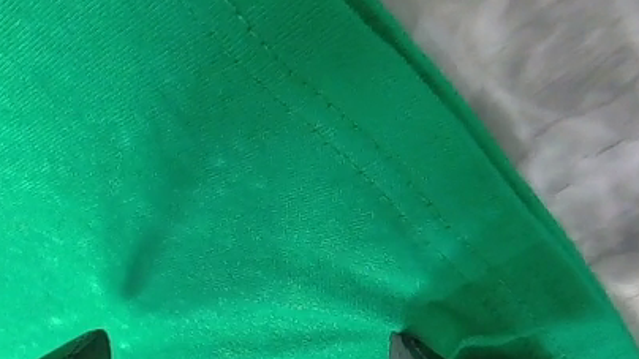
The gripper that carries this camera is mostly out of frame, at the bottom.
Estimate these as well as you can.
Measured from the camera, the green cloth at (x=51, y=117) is 11.8 centimeters away.
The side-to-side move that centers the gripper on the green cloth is 3.6 centimeters to the left.
